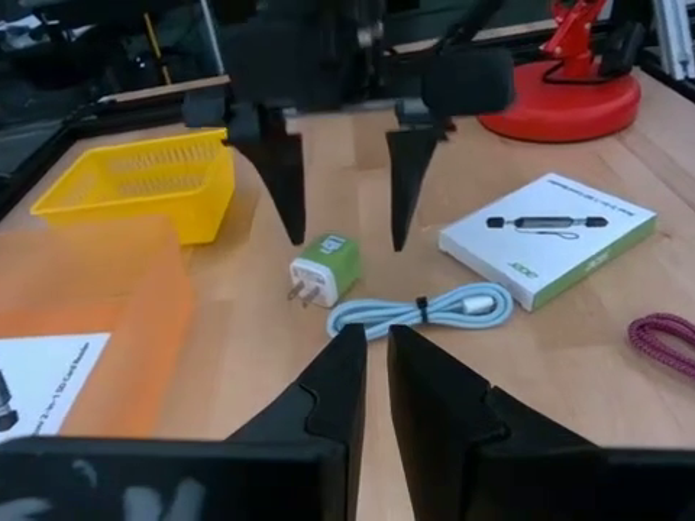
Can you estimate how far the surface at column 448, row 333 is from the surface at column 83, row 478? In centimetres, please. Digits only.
26.1

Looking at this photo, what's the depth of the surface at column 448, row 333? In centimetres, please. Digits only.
28.2

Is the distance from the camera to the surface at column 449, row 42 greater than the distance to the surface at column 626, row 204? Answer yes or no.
yes

